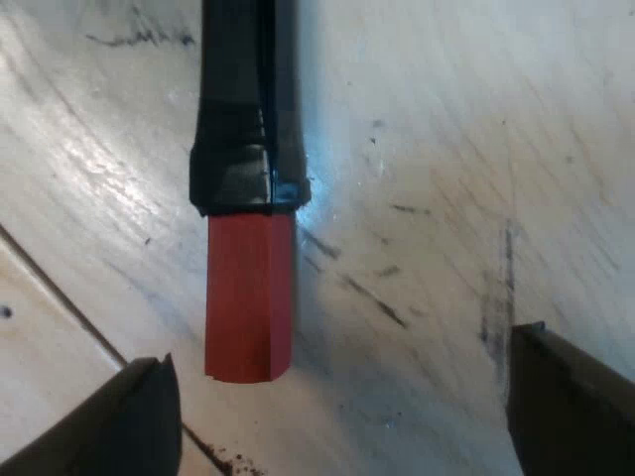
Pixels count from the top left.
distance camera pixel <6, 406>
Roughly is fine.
19 centimeters
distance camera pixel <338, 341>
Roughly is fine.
19 centimeters
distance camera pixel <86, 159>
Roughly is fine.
18 centimeters
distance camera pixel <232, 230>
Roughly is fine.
15 centimeters
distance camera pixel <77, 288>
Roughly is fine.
19 centimeters
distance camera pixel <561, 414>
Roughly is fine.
9 centimeters
